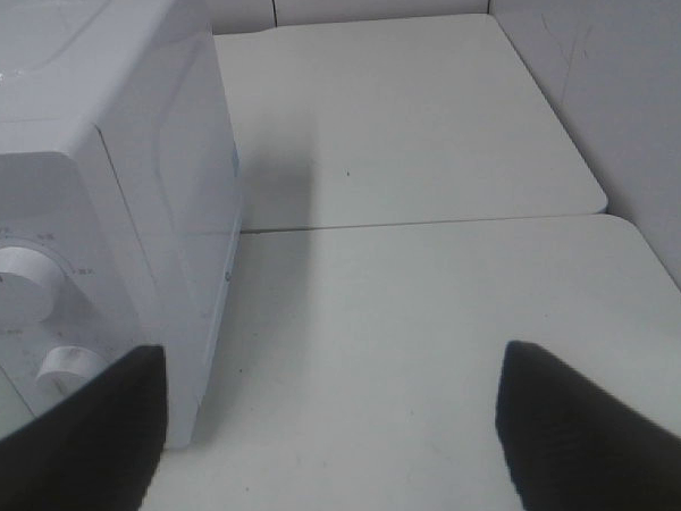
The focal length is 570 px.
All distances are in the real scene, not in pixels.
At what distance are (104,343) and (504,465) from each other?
271 millimetres

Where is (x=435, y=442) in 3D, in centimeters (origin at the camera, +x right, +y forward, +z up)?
(6.7, 40.9, -13.2)

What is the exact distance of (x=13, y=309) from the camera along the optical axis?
0.922 feet

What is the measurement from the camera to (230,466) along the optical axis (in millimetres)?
401

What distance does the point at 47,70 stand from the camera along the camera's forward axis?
12.25 inches

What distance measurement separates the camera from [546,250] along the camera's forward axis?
55.6 centimetres

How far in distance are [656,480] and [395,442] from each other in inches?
13.96

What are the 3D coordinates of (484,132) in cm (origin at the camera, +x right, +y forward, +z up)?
(18.5, 73.2, 15.9)

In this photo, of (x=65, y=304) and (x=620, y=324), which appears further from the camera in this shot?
(x=620, y=324)

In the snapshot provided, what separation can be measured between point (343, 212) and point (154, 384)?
0.512m

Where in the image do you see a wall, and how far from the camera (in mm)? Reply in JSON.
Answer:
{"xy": [628, 76], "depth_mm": 560}

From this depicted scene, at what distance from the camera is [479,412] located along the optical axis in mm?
425

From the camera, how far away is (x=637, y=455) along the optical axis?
7.7 cm

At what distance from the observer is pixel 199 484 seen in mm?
393

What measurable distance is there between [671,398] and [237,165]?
43.8 cm

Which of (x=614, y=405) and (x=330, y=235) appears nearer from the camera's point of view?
(x=614, y=405)

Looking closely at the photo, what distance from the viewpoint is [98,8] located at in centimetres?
38.6

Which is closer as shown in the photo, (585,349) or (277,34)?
(585,349)
